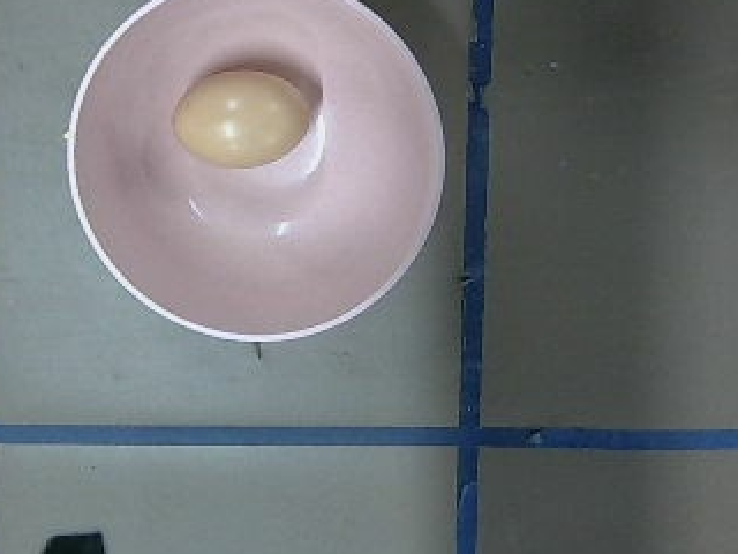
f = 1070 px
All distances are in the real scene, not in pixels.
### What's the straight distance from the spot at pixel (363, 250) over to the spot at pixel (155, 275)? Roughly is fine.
around 9 cm

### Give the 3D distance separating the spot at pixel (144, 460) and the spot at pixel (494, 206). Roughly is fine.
around 21 cm

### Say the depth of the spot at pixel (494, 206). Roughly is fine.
around 50 cm

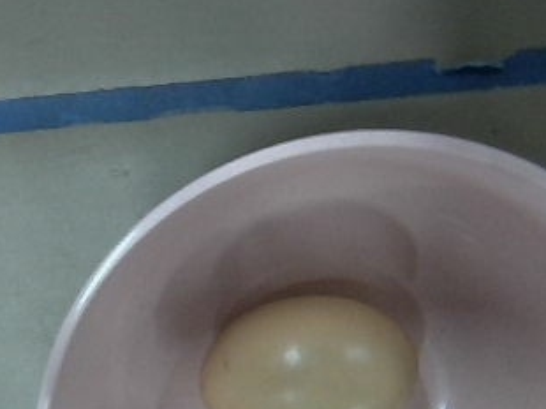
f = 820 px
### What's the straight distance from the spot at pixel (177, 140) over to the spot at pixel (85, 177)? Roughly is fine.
around 3 cm

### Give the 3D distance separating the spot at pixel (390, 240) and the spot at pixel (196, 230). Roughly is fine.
around 6 cm

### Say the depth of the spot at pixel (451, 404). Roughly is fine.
around 24 cm

